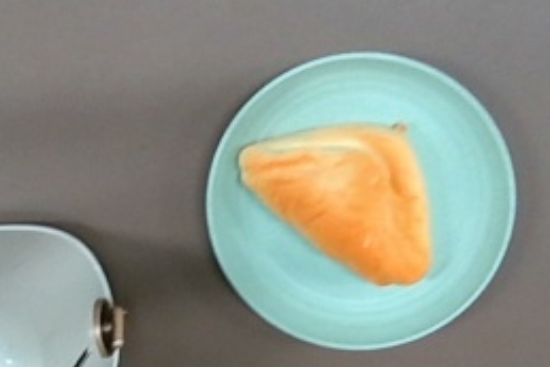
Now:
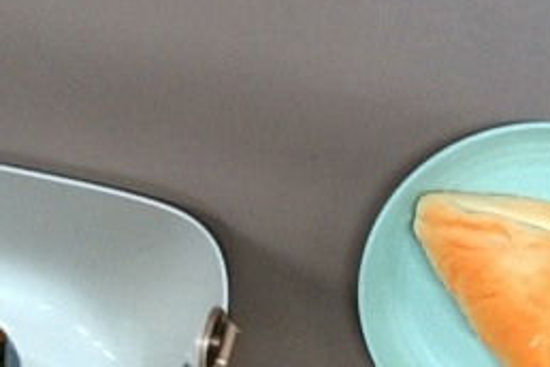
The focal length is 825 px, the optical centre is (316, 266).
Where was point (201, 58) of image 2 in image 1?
[17, 91]
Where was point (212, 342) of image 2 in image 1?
[103, 328]
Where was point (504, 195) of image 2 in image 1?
[307, 129]
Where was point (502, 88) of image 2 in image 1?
[276, 41]
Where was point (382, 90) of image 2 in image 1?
[179, 73]
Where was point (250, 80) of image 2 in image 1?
[65, 97]
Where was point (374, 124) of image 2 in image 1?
[182, 103]
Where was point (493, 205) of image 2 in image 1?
[299, 141]
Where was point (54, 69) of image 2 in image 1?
out of view
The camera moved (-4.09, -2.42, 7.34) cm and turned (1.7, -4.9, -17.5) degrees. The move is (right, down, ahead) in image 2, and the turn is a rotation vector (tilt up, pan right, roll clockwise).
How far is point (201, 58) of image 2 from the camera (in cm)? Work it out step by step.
In image 1: (17, 91)
Lens distortion: small
Corrected for the turn = (17, 91) rotated by (-1.7, 4.9, 17.5) degrees = (155, 51)
Disparity in x = 155 - 201 = -46 px
Pixels from centre = 155 - 316 = -161 px
Depth = (focal length · move right - pixels from centre · move ahead) / disparity = (825 · (-4.09) - (-161) · 7.34) / (-46) = (-3374.25 - (-1181.74)) / (-46) = -2192.51 / (-46) = 47.7 cm
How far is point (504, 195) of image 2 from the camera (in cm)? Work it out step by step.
In image 1: (307, 129)
Lens distortion: small
Corrected for the turn = (307, 129) rotated by (-1.7, 4.9, 17.5) degrees = (414, 167)
Disparity in x = 414 - 504 = -90 px
Pixels from centre = 414 - 316 = 98 px
Depth = (focal length · move right - pixels from centre · move ahead) / disparity = (825 · (-4.09) - 98 · 7.34) / (-90) = (-3374.25 - 719.32) / (-90) = -4093.57 / (-90) = 45.5 cm
